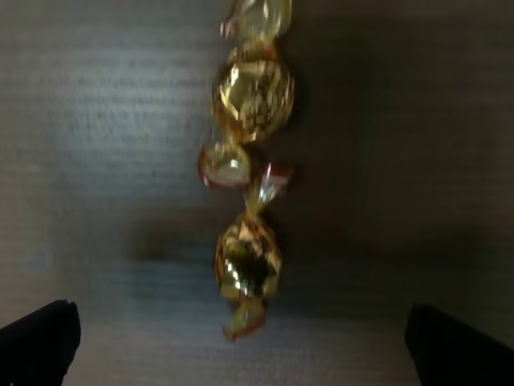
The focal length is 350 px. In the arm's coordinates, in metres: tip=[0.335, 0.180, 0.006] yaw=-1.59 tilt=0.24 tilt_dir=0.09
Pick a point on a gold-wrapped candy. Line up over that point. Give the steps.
Gold-wrapped candy: pixel (246, 251)
Where the gripper would land: (248, 292)
Offset right in the picture ≈ 0.000 m
Offset up in the picture ≈ 0.013 m
Picture right, in the arm's axes = (cos(yaw), sin(yaw)) = (cos(-1.59), sin(-1.59)) = (-0.019, -1.000)
Picture up, in the arm's axes = (-sin(yaw), cos(yaw)) = (1.000, -0.019)
Move = offset right * picture right + offset up * picture up = 0.000 * (-0.019, -1.000) + 0.013 * (1.000, -0.019) = (0.013, 0.000) m
Goal = tip + move = (0.335, 0.180) + (0.013, 0.000) = (0.348, 0.180) m
Distance to move = sqrt(0.013^2 + 0.000^2) = 0.013 m
Lined up already (within 0.02 m)? 0.013 < 0.02, so yes
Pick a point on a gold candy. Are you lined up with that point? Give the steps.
Gold candy: pixel (254, 82)
Where the gripper would land: (248, 292)
Offset right in the picture ≈ 0.000 m
Offset up in the picture ≈ 0.061 m
Picture right, in the arm's axes = (cos(yaw), sin(yaw)) = (cos(-1.59), sin(-1.59)) = (-0.019, -1.000)
Picture up, in the arm's axes = (-sin(yaw), cos(yaw)) = (1.000, -0.019)
Move = offset right * picture right + offset up * picture up = 0.000 * (-0.019, -1.000) + 0.061 * (1.000, -0.019) = (0.061, -0.001) m
Goal = tip + move = (0.335, 0.180) + (0.061, -0.001) = (0.396, 0.179) m
Distance to move = sqrt(0.061^2 + (-0.001)^2) = 0.061 m
Lined up (within 0.02 m)? 0.061 >= 0.02, so no
